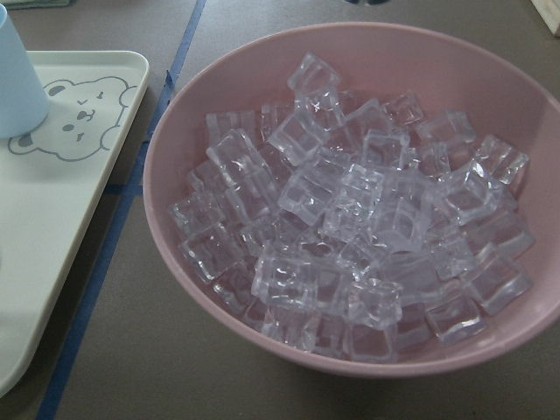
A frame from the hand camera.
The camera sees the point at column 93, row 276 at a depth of 0.263 m.
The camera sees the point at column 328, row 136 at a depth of 0.237 m.
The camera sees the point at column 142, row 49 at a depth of 0.403 m.
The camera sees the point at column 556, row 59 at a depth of 0.361 m.
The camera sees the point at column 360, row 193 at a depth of 0.211 m.
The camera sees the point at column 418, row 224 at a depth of 0.205 m.
